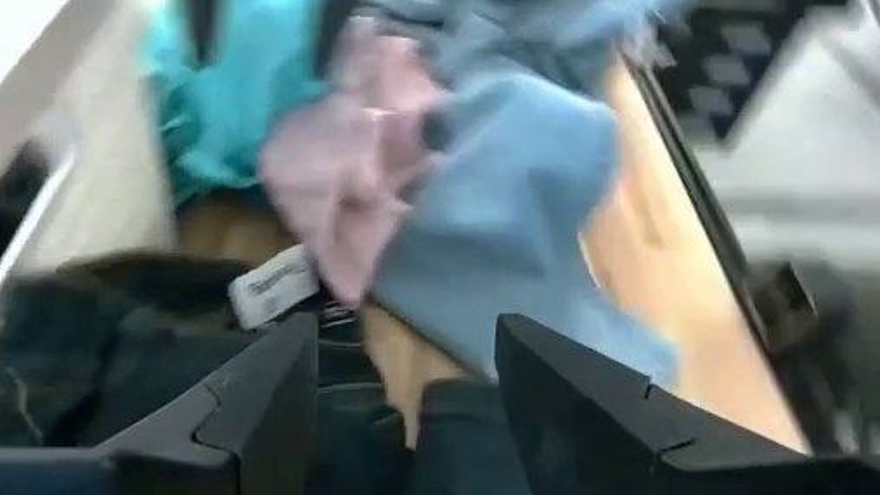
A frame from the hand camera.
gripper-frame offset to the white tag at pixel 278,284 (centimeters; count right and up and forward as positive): -6.1, -7.8, 20.2
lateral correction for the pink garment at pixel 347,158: left
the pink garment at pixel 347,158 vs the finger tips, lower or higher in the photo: higher
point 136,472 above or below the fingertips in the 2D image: below
